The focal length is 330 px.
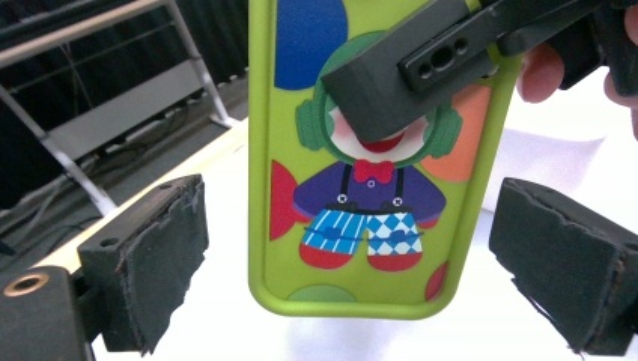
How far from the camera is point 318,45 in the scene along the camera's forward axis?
89 mm

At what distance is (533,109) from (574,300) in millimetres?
270

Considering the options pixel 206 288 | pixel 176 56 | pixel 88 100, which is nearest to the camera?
pixel 206 288

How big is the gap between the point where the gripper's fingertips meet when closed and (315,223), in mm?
18

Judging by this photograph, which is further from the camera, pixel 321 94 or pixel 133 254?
pixel 321 94

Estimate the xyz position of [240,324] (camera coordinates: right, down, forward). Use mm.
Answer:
(-63, 113, 258)

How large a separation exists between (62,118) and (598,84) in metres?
1.965

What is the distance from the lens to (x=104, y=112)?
1.464 metres

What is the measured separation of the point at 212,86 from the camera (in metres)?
1.760

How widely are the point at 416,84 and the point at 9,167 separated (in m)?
2.245

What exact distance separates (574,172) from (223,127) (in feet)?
6.137

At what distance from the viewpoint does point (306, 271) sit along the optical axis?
107 millimetres

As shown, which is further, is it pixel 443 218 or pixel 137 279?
pixel 443 218

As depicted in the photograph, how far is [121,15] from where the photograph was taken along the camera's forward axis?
98.2 cm

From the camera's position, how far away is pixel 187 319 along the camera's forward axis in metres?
0.272

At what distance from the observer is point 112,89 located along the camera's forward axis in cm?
168.5

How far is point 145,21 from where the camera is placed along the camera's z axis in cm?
170.4

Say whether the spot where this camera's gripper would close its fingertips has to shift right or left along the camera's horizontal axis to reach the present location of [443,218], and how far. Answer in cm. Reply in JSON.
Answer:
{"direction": "right", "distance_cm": 2.9}

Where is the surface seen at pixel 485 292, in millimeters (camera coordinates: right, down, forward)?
(120, 80, 234)

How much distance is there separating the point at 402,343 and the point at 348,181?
0.568ft

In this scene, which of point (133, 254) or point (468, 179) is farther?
point (468, 179)

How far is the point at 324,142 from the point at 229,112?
82.18 inches

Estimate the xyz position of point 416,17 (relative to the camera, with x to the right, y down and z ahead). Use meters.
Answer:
(0.022, -0.037, 0.073)

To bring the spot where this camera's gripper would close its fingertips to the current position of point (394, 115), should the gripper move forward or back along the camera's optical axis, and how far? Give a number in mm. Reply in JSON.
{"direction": "back", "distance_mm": 33}

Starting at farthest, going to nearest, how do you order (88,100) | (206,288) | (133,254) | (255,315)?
(88,100) → (206,288) → (255,315) → (133,254)

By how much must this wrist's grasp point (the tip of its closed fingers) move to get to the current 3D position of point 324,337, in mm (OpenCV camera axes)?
(-6, 106, 122)

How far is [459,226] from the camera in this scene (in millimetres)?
102
